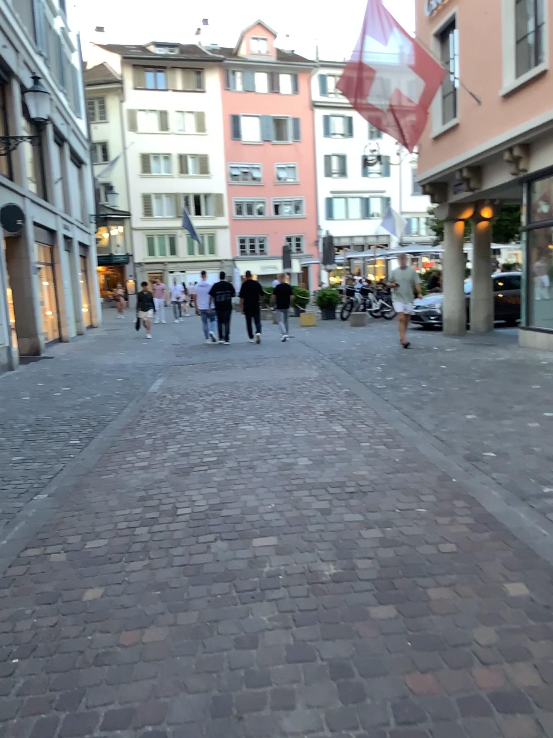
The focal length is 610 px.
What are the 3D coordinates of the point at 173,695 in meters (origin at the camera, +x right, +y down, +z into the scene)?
(-0.33, 1.07, 1.95)

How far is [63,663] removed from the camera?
2162 millimetres

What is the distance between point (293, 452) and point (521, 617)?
246 centimetres

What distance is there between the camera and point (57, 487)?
421 centimetres

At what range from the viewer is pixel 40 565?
9.90ft

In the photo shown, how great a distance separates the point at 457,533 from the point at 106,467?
8.76ft

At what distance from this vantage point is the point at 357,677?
6.50 feet

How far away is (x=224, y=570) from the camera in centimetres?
279

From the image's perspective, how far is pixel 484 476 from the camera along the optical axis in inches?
153

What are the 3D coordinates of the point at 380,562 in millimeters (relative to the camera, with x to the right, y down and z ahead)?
(480, 921, 2791)

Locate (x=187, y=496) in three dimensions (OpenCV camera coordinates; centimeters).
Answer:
(-55, 85, 383)

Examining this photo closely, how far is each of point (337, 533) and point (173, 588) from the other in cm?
91

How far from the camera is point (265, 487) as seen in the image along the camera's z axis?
12.8 feet

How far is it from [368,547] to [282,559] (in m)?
0.43

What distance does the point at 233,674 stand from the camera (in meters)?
2.04

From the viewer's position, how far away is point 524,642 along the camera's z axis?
2.13 m
